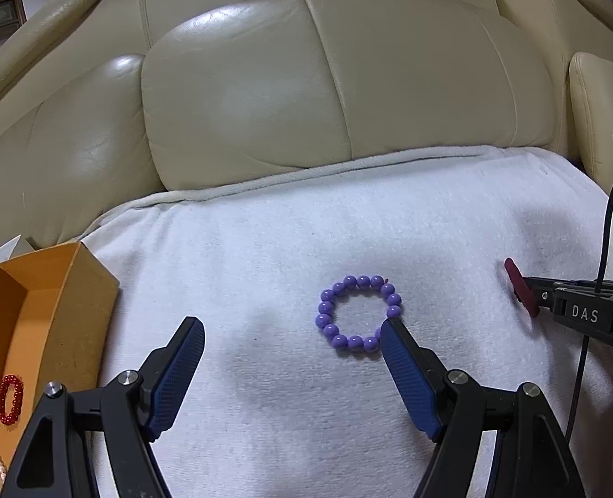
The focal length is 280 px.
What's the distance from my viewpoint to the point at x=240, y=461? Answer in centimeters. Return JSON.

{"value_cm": 12.0}

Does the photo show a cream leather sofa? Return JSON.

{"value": true}

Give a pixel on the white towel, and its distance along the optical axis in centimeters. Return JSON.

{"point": [245, 254], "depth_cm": 22.8}

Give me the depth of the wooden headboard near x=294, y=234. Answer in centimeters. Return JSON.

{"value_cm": null}

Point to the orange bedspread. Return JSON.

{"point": null}

